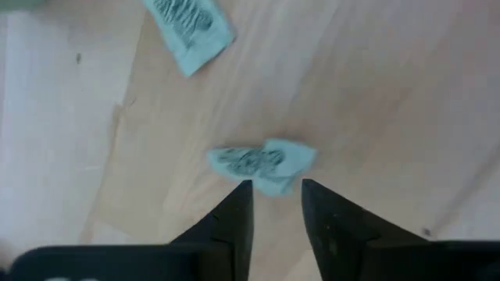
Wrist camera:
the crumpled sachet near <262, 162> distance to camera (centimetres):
14.3
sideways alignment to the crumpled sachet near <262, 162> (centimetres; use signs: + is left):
0.5
